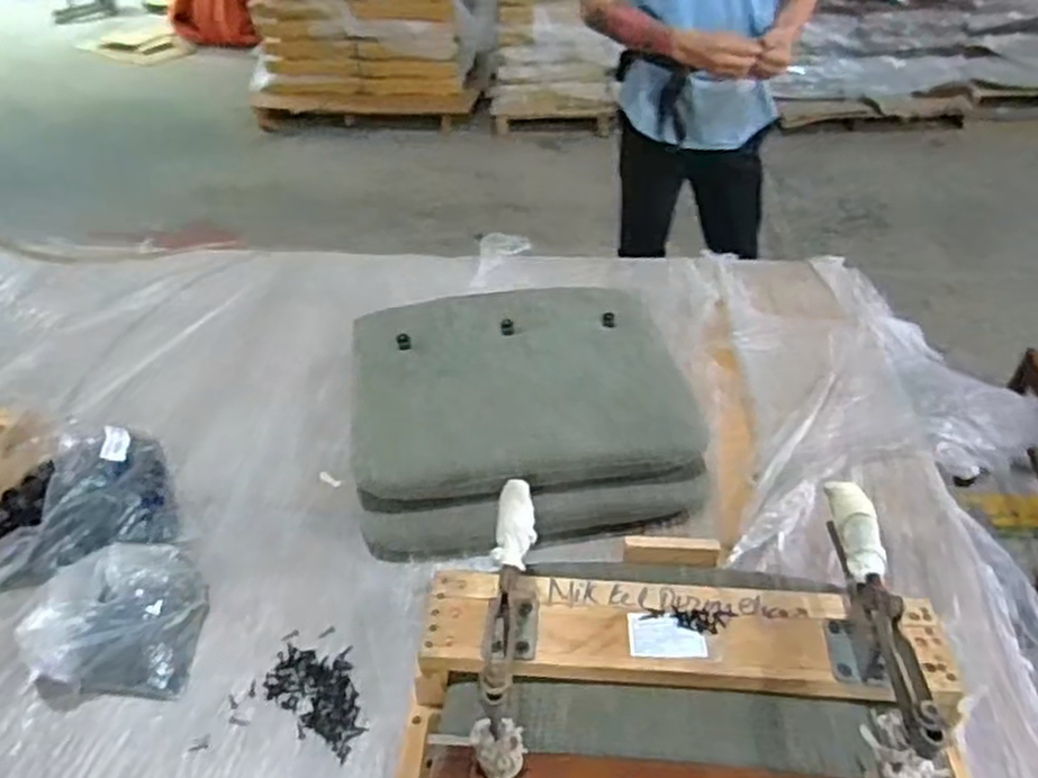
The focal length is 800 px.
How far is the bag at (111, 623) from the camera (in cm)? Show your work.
Endpoints: (15, 627), (204, 626)
Physical span ≈ 20.6 cm
Span in the image = √((204 − 15)² + (627 − 626)²) = 189 px
Distance = focal length × physical span ÷ span in the image = 800 × 20.6 ÷ 189 = 87.2 cm
